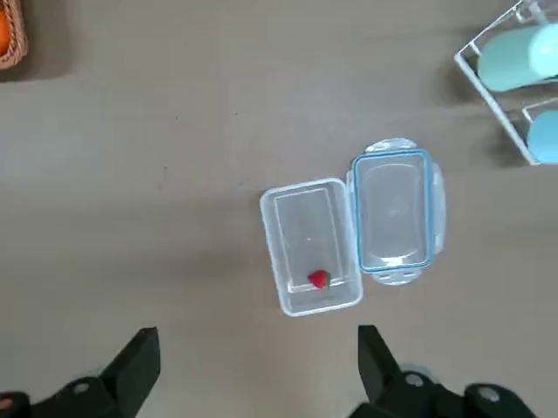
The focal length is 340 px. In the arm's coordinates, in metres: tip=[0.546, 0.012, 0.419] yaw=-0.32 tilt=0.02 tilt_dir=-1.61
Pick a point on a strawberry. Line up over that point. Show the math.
Strawberry: pixel (321, 279)
Where the gripper would land: (274, 209)
Offset right in the picture ≈ 0.079 m
Offset up in the picture ≈ -0.119 m
Picture right, in the arm's axes = (cos(yaw), sin(yaw)) = (cos(-0.32), sin(-0.32)) = (0.949, -0.315)
Picture up, in the arm's axes = (-sin(yaw), cos(yaw)) = (0.315, 0.949)
Move = offset right × picture right + offset up × picture up = 0.079 × (0.949, -0.315) + (-0.119) × (0.315, 0.949) = (0.037, -0.138) m
Target = tip + move = (0.546, 0.012) + (0.037, -0.138) = (0.583, -0.126) m
Length of the move = √(0.037² + (-0.138)²) = 0.143 m
Already lined up (within 0.02 m)? 0.143 ≥ 0.02, so no
